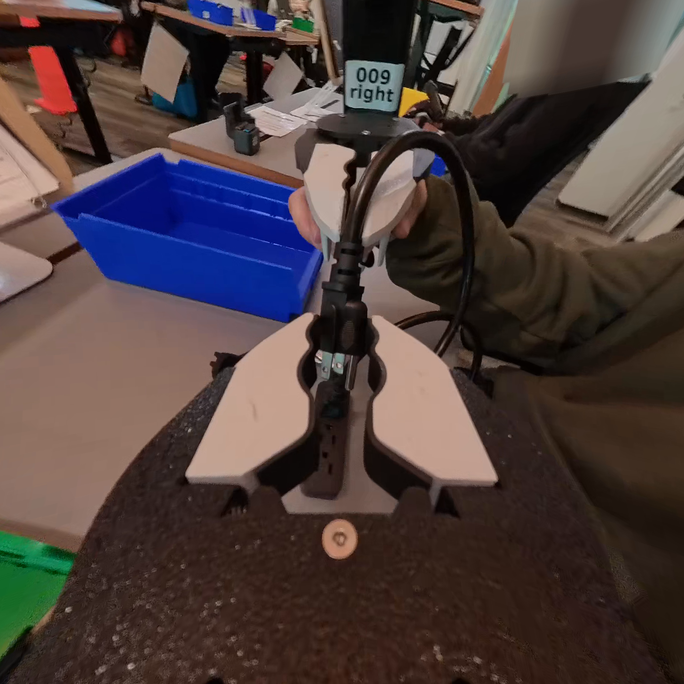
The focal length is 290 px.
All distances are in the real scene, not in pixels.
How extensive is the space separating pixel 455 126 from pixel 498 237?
106.8cm

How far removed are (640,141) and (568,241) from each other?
3.953 ft

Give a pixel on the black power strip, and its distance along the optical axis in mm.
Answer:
(327,451), 283 mm

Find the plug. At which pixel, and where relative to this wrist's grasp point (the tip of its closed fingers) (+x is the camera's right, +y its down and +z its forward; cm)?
(344, 325), offset (0.2, 0.3, -1.1)

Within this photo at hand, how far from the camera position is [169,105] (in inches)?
112.36

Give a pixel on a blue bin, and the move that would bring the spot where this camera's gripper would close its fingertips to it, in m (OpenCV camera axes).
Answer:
[192,252], offset (-0.173, -0.094, 0.190)

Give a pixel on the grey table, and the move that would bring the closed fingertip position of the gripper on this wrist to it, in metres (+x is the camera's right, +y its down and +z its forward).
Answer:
(111, 370), offset (-0.256, 0.042, 0.176)

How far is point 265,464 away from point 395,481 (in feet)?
0.104

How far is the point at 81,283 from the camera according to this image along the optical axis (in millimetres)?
391

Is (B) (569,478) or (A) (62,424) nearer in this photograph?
(A) (62,424)

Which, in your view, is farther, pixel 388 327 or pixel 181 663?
pixel 388 327

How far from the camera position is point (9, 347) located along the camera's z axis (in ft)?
1.030

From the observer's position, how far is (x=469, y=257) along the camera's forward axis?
192mm

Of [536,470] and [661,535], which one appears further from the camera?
[661,535]

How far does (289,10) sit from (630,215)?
4782mm

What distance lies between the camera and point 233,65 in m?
4.853

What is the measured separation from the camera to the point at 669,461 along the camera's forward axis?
0.245m

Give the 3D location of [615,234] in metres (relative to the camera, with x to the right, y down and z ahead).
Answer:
(3.009, -1.187, 3.162)

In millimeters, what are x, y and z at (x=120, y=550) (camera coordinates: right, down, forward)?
(-39, 37, 51)

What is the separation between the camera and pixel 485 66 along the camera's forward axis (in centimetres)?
414.3

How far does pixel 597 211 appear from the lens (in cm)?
333.6
